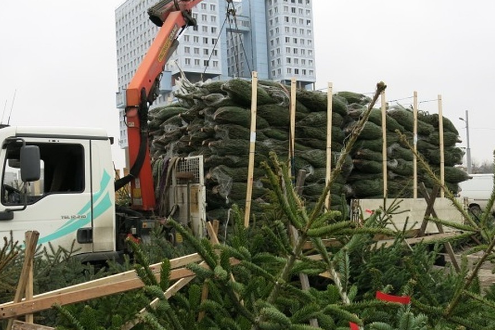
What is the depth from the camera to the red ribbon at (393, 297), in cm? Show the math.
Edge pixels: (375, 295), (411, 300)
Actual size across the line of sight ≈ 14.2 cm
Size in pixels = √((411 - 375)² + (300 - 295)²) = 36 px
Focal length ≈ 560 px
Distance from the camera = focal length × actual size / size in pixels = 560 × 14.2 / 36 = 220.9 cm
